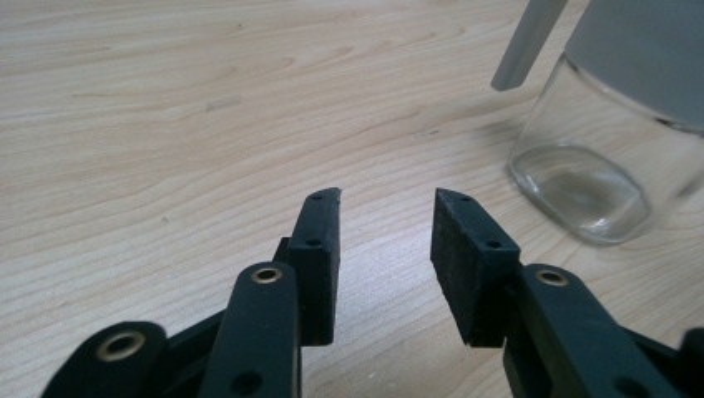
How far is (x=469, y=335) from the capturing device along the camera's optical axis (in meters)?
0.081

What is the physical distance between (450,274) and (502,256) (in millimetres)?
19

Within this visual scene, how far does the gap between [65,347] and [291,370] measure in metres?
0.134

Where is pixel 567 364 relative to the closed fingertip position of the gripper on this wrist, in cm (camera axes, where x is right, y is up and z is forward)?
(2.2, -1.6, -6.2)

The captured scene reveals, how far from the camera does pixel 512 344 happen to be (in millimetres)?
74

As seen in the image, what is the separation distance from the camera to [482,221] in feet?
0.283

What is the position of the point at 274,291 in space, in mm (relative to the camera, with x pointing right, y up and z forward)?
(-14, -17, 65)

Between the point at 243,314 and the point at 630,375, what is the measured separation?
0.057m

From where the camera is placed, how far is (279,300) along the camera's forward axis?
6.3cm

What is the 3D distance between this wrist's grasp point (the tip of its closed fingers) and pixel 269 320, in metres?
0.061

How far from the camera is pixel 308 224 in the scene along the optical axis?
0.085 meters

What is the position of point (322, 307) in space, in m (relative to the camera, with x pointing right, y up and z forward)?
(-0.006, -0.024, 0.079)

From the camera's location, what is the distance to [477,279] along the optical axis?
0.250ft

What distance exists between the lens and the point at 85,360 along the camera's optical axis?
0.164 ft

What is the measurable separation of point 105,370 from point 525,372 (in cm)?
6.9

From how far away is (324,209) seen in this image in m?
0.093

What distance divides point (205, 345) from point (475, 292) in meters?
0.055

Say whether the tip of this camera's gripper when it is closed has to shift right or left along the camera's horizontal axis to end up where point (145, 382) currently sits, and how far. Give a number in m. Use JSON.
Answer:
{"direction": "left", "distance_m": 0.037}

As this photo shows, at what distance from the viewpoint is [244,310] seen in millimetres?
60

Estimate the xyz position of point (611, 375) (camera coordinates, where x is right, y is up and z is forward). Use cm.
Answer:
(3.5, -2.4, 4.8)
